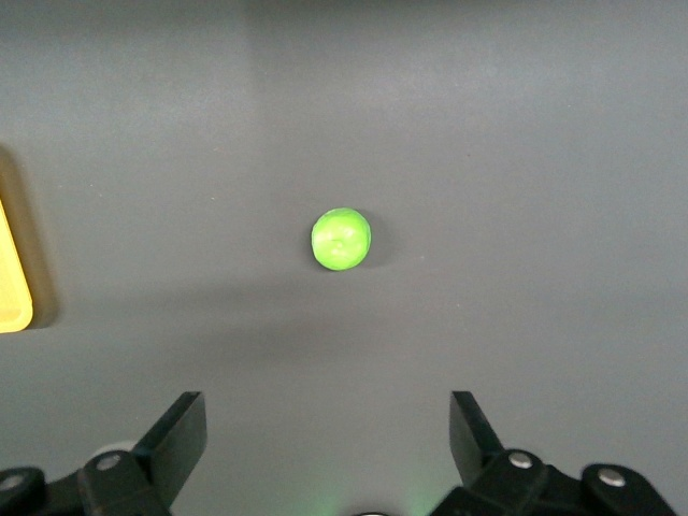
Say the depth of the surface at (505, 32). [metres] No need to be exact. Its depth is about 0.49 metres.
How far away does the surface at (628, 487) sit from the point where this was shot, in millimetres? Looks like 91 millimetres.
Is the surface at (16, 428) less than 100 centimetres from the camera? Yep
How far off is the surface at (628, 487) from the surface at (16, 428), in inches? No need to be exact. Close to 33 inches.
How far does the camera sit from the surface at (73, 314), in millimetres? Looks like 599 millimetres.
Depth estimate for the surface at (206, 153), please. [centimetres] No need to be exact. It's about 54 centimetres away.
